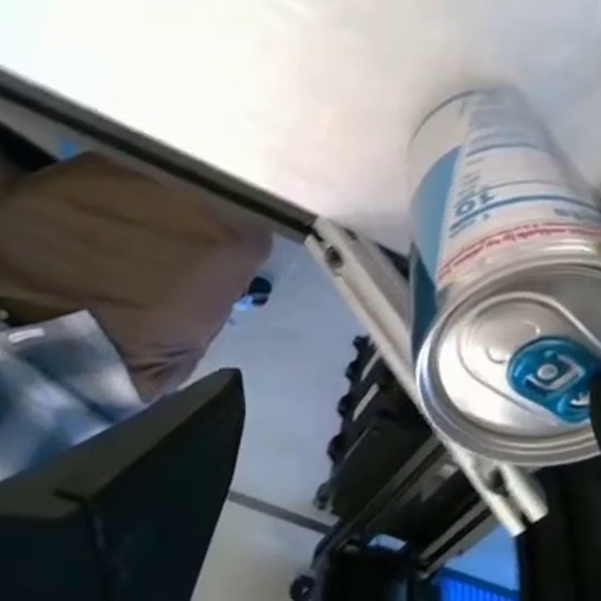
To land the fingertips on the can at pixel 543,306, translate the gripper 2.3 centimetres right, 1.6 centimetres up and 0.8 centimetres forward.
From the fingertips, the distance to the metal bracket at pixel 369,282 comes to 12.4 centimetres.
